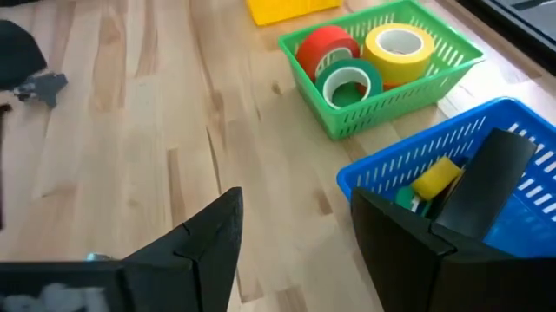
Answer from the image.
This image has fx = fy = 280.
**Suppose the small yellow block at 443,172 moved straight down the image without any sideways drift. Would it end up in the right half of the frame?
A: no
B: yes**
B

**Which direction, right or left, in the image should the small yellow block at 443,172 be carried to place it onto the green roll at 350,72?
A: right
B: left**
B

